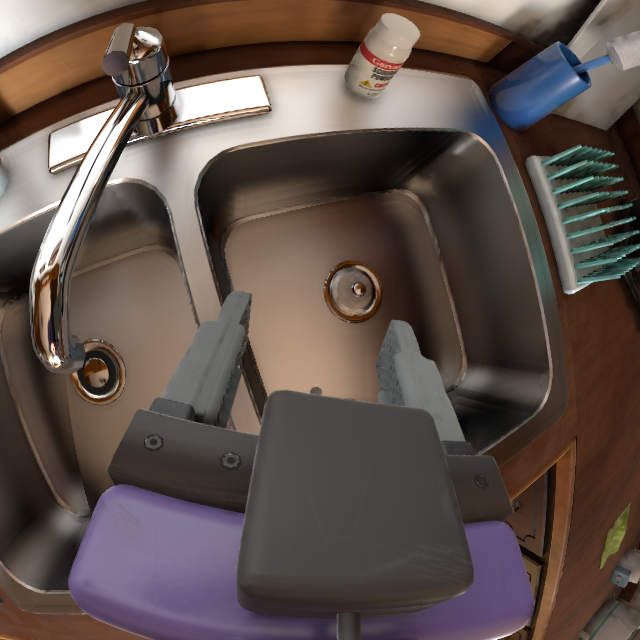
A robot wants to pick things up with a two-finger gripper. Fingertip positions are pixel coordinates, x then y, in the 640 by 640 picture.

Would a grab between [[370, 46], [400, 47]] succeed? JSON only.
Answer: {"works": false, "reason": "too_narrow"}

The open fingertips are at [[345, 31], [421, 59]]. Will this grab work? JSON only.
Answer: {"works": true}

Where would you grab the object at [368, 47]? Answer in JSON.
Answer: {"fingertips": [[356, 31], [415, 65]]}

